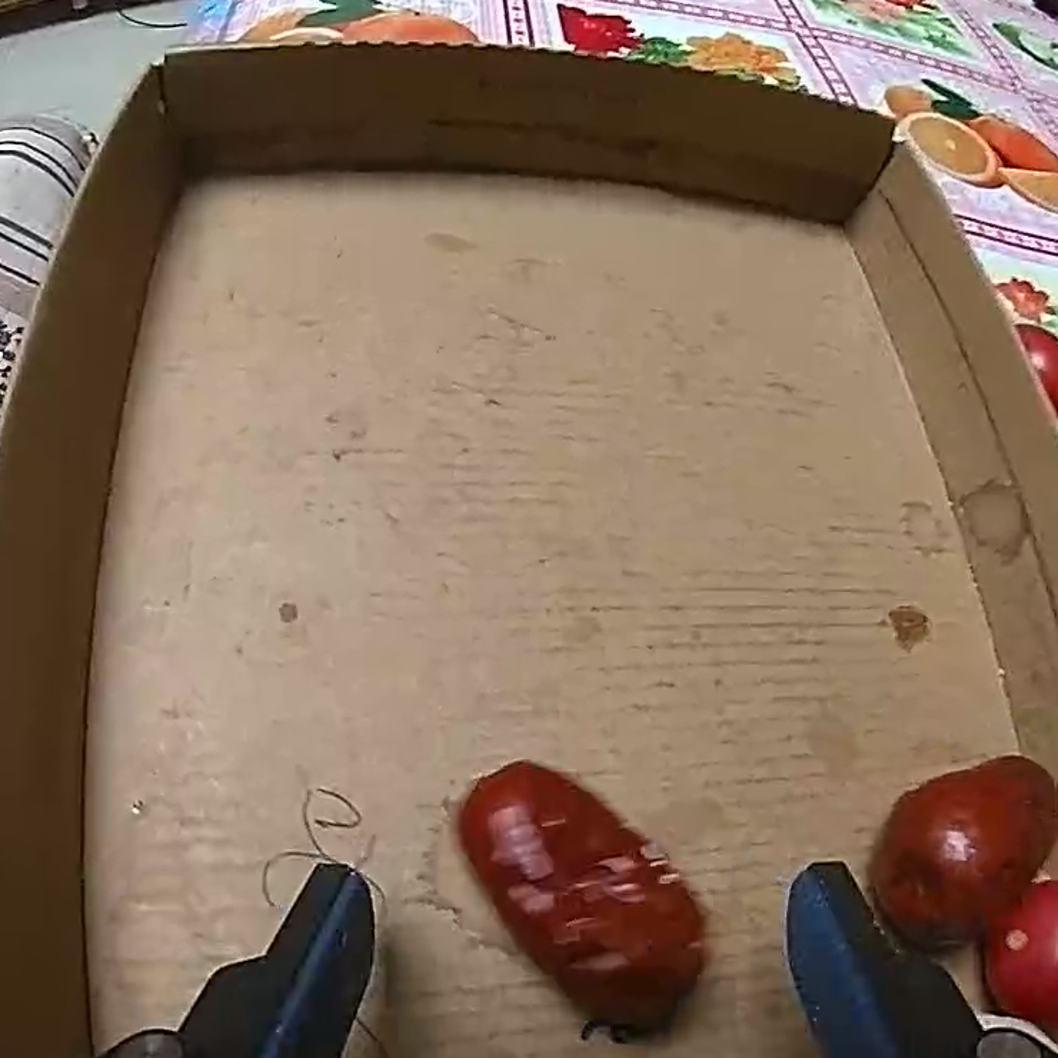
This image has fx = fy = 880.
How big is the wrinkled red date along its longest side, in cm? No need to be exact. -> ~5 cm
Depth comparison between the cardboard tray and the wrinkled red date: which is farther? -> The cardboard tray
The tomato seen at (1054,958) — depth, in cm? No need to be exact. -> ~14 cm
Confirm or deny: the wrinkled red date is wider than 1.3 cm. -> Yes
